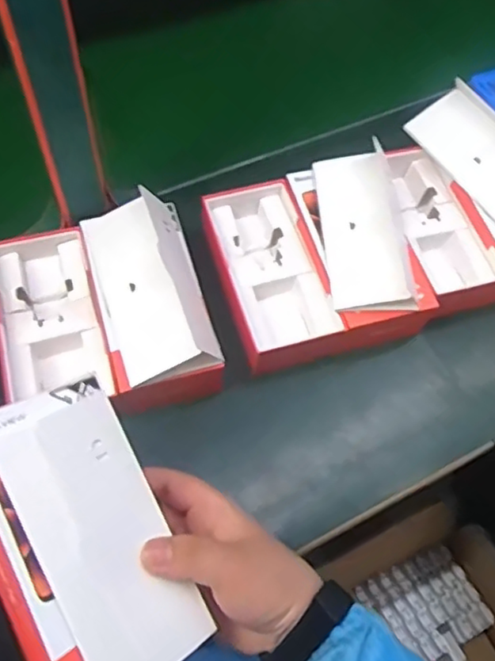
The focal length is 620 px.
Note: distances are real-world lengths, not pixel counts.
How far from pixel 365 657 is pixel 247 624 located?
0.076m

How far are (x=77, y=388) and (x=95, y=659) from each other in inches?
6.14

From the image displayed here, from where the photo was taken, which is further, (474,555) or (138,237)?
(474,555)

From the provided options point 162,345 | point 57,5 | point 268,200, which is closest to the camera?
point 57,5

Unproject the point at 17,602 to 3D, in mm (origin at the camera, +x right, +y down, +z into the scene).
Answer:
(-131, 155, 358)

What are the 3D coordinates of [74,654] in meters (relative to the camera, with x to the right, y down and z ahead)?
(-0.097, 0.181, 0.352)

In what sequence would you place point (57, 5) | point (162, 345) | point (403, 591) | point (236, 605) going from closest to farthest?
1. point (236, 605)
2. point (57, 5)
3. point (162, 345)
4. point (403, 591)

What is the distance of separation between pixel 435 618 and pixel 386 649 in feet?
2.432

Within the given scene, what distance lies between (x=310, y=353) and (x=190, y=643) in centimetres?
27.7

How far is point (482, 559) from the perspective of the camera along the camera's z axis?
1080mm

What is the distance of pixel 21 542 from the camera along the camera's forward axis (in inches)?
13.98

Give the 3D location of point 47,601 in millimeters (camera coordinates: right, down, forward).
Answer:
(-112, 152, 352)

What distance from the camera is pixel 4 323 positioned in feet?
1.815

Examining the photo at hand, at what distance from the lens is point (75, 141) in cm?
56.5

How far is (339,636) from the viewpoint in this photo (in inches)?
15.58

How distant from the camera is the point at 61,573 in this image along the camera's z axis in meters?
0.358

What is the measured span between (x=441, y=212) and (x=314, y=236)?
0.154 meters

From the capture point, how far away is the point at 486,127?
65.3cm

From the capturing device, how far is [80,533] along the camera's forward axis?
14.51 inches

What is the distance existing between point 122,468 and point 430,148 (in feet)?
1.586

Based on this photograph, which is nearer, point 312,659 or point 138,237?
point 312,659

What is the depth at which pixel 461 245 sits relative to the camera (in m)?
0.652

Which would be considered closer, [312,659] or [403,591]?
[312,659]
